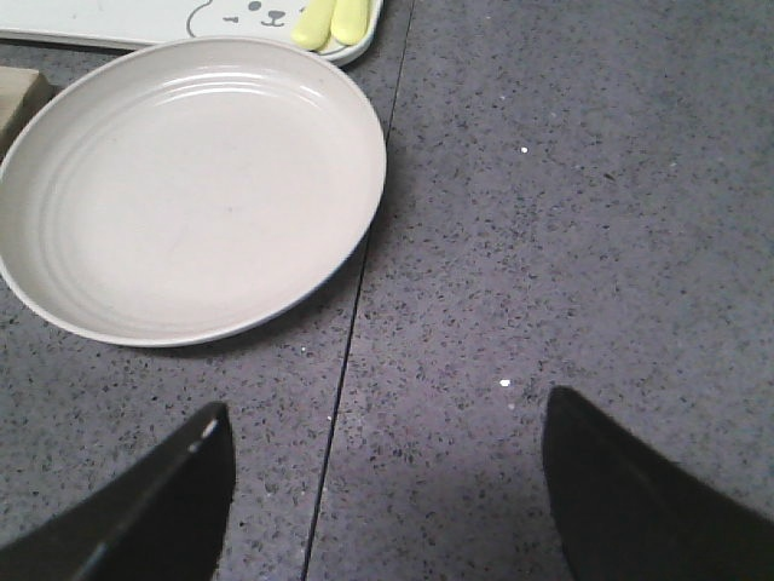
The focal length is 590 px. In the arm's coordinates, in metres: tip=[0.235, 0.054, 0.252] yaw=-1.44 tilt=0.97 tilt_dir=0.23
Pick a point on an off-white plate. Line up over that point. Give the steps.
Off-white plate: at (191, 188)
Where the gripper would land: (448, 555)
Gap right in the picture ≈ -0.124 m
Gap up in the picture ≈ 0.189 m
Picture right, in the arm's axes = (cos(yaw), sin(yaw)) = (cos(-1.44), sin(-1.44)) = (0.130, -0.991)
Picture up, in the arm's axes = (-sin(yaw), cos(yaw)) = (0.991, 0.130)
Move = gap right × picture right + gap up × picture up = -0.124 × (0.130, -0.991) + 0.189 × (0.991, 0.130) = (0.171, 0.147) m
Goal = tip + move = (0.235, 0.054) + (0.171, 0.147) = (0.406, 0.201) m
Distance to move = √(0.171² + 0.147²) = 0.225 m
Lined up before moving (within 0.02 m)? 0.225 ≥ 0.02, so no
